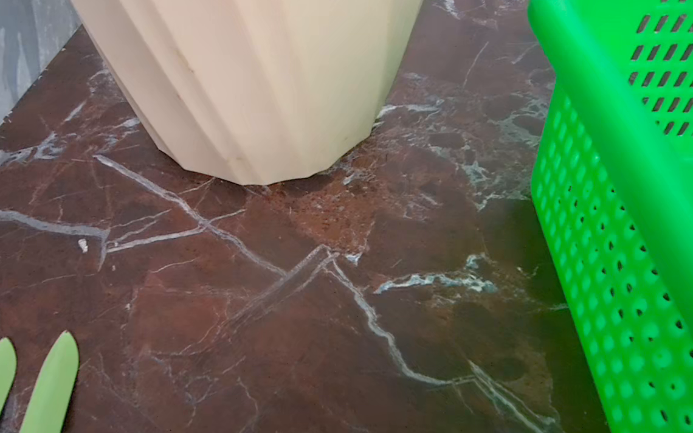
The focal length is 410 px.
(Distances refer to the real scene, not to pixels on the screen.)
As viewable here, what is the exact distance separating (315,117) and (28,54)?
0.321m

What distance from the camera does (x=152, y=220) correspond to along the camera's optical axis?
20.4cm

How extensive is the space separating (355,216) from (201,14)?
117 mm

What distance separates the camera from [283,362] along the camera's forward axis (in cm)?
16.8

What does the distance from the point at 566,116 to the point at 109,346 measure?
206 mm

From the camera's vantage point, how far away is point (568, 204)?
0.580ft

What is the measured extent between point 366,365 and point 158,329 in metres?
0.091

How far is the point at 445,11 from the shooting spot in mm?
347

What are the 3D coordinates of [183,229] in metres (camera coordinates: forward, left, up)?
(0.202, 0.085, -0.006)

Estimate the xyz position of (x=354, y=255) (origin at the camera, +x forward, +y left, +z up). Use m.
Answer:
(0.202, -0.002, -0.018)

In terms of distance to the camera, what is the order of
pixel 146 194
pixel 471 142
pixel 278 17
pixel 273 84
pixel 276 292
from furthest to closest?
1. pixel 471 142
2. pixel 146 194
3. pixel 276 292
4. pixel 273 84
5. pixel 278 17

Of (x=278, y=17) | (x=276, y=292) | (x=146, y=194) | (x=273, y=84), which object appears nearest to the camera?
(x=278, y=17)

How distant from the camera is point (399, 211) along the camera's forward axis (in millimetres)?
220

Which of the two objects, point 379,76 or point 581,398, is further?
point 379,76

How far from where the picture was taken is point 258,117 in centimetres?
17.6

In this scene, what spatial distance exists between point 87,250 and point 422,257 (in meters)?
0.166

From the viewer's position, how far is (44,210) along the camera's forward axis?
0.202m

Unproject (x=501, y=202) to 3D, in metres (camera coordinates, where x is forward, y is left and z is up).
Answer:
(0.228, -0.079, 0.006)

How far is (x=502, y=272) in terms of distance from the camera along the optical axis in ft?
0.661

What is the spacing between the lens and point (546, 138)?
19.7 centimetres

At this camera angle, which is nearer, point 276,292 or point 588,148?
point 588,148

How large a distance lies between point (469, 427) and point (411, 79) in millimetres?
206

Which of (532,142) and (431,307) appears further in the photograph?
(532,142)
